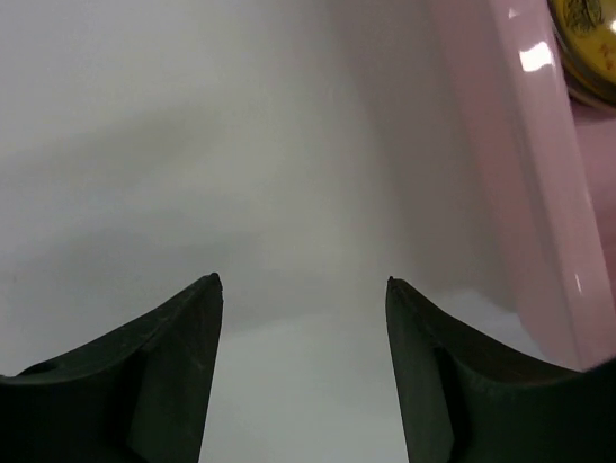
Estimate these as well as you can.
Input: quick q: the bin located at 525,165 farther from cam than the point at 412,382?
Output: yep
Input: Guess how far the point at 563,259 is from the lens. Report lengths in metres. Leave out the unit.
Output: 0.142
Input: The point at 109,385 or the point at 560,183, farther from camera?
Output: point at 560,183
